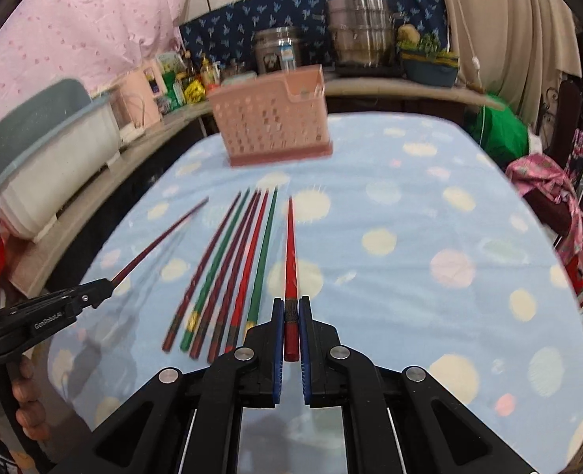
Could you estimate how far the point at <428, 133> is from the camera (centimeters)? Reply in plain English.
Along the camera's viewing axis, the point at <428, 133> is 40.6cm out.

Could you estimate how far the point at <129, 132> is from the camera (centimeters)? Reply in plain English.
Along the camera's viewing axis, the point at <129, 132> is 61.0cm out.

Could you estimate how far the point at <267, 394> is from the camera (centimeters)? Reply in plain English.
Along the camera's viewing axis, the point at <267, 394> is 5.9cm out.

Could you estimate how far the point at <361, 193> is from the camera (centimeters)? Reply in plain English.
Along the camera's viewing axis, the point at <361, 193> is 29.1cm out.

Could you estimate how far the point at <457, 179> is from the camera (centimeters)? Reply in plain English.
Along the camera's viewing axis, the point at <457, 179> is 28.2cm out.

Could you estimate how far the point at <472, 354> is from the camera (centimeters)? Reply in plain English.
Along the camera's viewing axis, the point at <472, 354> is 13.3cm out.

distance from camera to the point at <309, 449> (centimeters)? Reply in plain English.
The distance between the camera and the point at <309, 449> comes out to 11.6cm.

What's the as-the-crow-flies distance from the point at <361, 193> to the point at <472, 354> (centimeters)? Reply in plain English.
The actual distance between the point at <361, 193> and the point at <472, 354> is close to 21.9cm.

